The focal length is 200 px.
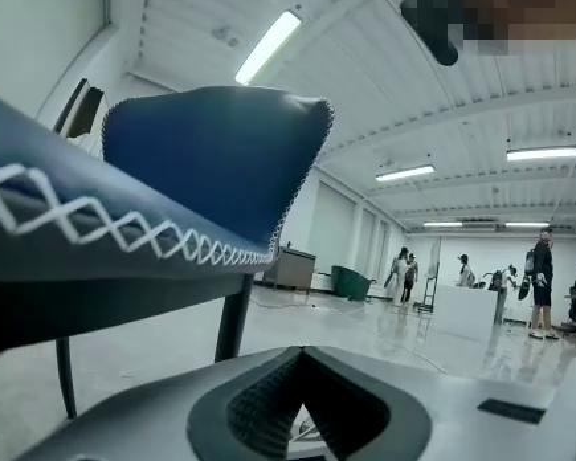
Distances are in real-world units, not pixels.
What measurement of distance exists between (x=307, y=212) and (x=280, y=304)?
8.377ft

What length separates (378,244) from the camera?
529.1 cm

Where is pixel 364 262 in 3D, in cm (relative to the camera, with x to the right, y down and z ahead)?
(210.3, 87.2, 517.7)

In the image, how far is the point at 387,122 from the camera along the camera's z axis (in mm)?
2820

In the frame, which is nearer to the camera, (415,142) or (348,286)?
(415,142)

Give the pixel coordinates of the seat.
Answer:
(207,164)

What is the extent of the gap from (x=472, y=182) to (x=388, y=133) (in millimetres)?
2182

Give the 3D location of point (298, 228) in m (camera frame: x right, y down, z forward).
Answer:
(0.221, -0.044, 4.176)

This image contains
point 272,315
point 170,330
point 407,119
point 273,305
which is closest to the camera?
point 170,330

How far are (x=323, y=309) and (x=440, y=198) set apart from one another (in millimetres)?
4365

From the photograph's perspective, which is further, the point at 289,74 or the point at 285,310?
the point at 289,74

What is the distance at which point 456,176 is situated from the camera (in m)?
3.430

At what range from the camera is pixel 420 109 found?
7.686 feet

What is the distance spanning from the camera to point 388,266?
5.232 m

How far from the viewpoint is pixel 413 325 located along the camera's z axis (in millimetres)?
2080

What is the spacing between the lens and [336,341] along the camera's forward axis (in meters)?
1.184

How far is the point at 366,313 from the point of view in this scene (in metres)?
2.518

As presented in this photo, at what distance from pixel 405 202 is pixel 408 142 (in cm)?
233.4
